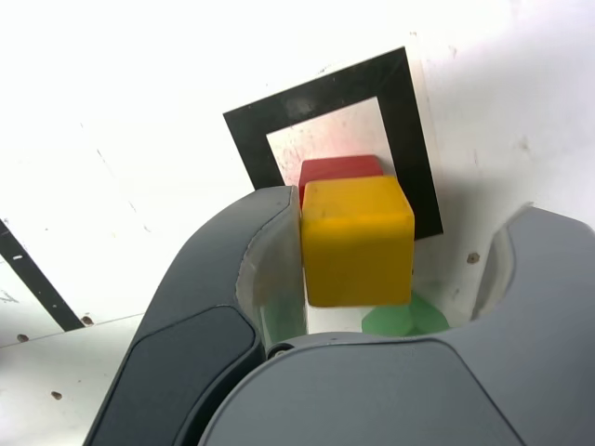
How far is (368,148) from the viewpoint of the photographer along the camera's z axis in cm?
19.6

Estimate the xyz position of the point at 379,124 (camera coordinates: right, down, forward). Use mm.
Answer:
(45, -52, 190)

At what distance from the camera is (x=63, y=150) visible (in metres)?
0.211

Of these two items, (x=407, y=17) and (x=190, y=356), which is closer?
(x=190, y=356)

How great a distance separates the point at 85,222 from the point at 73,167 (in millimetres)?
37

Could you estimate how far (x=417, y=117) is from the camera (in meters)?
0.187

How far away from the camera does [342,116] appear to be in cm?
19.0

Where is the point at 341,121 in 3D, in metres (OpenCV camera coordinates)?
(0.025, -0.054, 0.191)

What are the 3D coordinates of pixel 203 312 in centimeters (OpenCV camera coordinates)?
(-1.9, 1.8, 7.4)

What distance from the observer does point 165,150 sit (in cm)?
20.6

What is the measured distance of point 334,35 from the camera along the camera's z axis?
173mm

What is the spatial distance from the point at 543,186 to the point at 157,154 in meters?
0.216

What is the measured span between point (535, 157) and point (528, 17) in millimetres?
68

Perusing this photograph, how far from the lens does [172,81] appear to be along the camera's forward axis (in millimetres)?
188

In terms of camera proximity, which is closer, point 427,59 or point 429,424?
point 429,424

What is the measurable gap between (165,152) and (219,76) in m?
0.054

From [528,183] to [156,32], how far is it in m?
0.211

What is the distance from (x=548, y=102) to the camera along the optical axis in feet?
0.585

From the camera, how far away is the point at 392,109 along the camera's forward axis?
0.186m

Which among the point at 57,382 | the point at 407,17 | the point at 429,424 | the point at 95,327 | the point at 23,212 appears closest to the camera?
the point at 429,424

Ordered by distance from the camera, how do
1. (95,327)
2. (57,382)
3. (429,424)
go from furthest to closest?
(57,382) > (95,327) > (429,424)

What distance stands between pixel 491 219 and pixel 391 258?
0.114 m

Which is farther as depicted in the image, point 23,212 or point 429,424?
point 23,212
